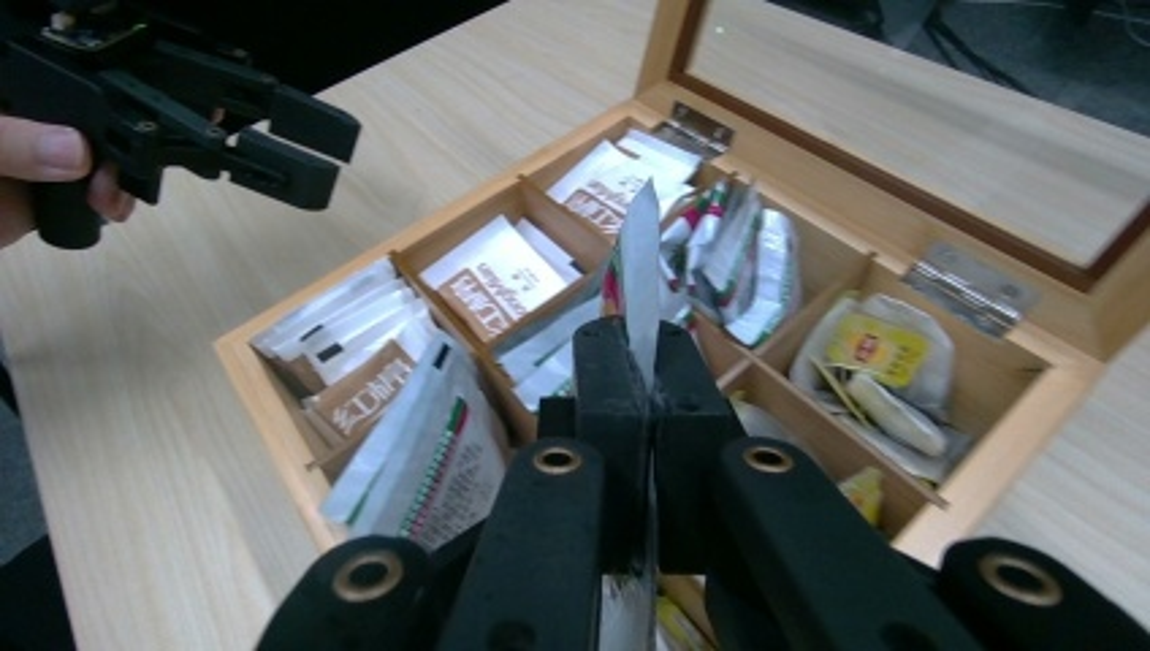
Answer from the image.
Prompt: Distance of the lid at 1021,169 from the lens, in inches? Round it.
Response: 14 inches

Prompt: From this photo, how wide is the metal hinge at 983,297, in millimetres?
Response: 20 millimetres

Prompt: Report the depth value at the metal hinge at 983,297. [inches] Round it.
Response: 8 inches

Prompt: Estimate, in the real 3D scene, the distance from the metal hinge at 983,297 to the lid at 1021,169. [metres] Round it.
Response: 0.21 metres

